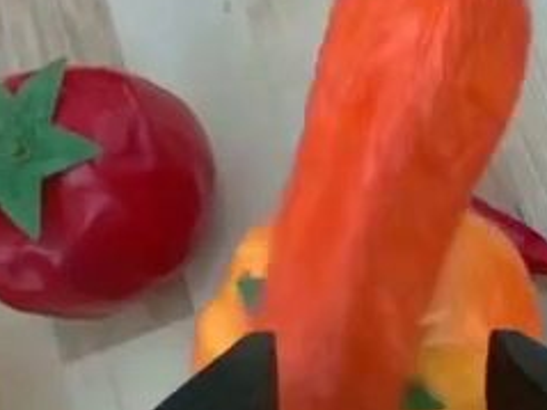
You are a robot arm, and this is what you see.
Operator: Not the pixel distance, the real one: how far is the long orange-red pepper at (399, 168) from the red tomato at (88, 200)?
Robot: roughly 8.1 centimetres
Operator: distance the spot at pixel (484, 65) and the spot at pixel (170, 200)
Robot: My estimate is 8.5 centimetres.
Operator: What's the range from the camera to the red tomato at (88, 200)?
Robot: Around 17.4 centimetres.
